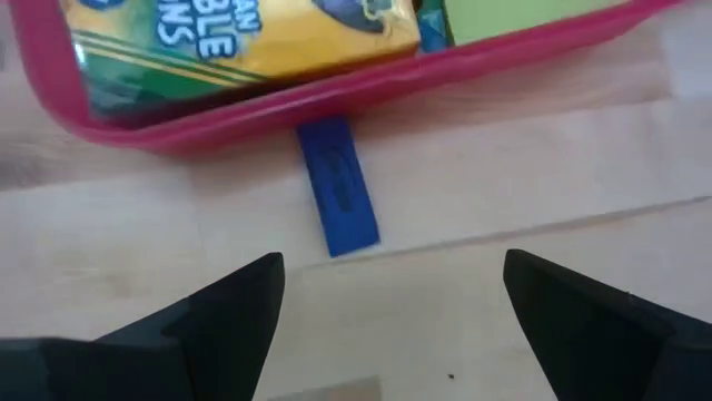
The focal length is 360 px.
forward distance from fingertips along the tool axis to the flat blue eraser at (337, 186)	0.030 m
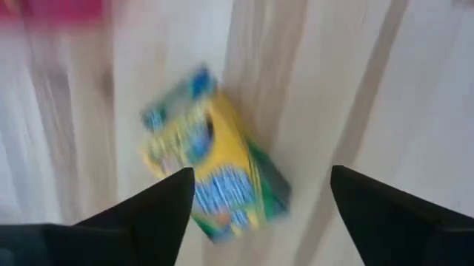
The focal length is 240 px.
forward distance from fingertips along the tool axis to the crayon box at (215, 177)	0.043 m
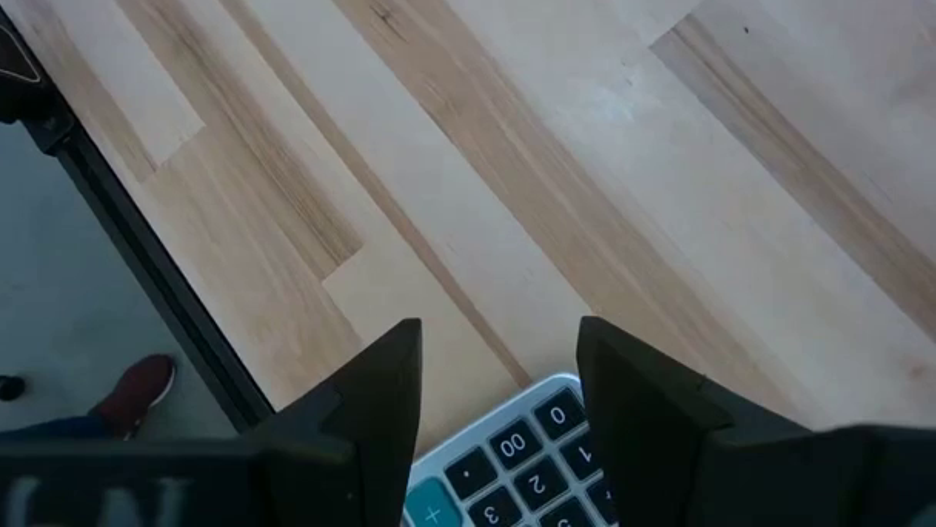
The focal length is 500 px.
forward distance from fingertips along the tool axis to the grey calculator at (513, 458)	0.058 m
